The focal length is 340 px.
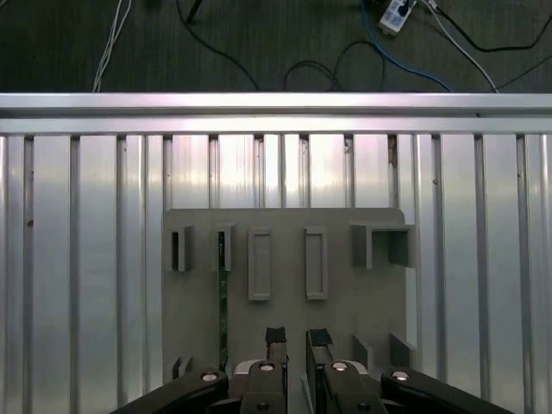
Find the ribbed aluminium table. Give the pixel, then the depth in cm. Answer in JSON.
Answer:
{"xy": [87, 258], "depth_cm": 29.0}

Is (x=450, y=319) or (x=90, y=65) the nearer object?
(x=450, y=319)

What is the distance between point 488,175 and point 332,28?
3.404 feet

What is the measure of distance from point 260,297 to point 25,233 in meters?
0.211

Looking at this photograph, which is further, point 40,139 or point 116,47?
point 116,47

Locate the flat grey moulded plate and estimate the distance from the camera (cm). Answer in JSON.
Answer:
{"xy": [346, 319], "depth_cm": 28.9}

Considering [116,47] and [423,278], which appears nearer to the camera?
[423,278]

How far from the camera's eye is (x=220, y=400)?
0.335ft

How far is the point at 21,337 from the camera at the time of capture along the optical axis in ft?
0.935

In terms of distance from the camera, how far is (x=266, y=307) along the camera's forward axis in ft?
0.940

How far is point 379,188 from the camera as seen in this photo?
0.988 ft

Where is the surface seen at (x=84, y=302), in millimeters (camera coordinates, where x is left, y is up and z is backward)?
(161, -77, -288)

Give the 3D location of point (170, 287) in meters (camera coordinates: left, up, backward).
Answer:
(0.087, -0.063, -0.286)

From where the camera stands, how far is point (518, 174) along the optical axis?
12.28 inches

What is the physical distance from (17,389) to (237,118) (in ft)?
0.967

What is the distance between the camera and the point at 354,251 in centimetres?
28.6

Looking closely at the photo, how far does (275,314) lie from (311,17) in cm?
115.5

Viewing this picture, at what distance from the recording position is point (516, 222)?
0.306m

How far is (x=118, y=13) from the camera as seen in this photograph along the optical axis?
44.69 inches
